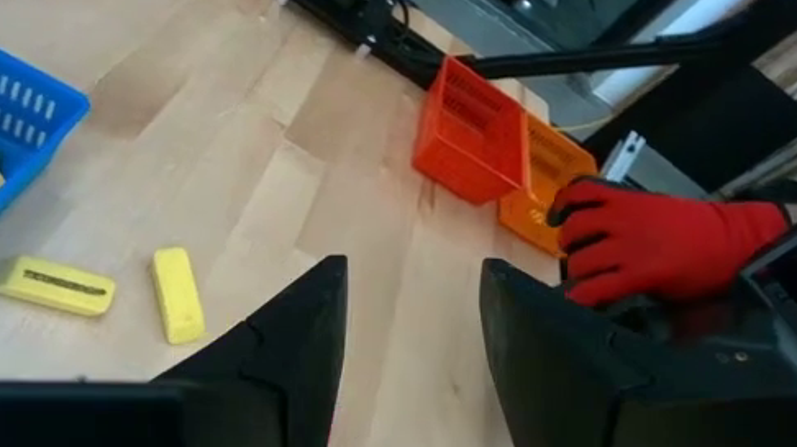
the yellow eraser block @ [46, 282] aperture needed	0.02 meters
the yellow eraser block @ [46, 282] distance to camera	0.29 meters
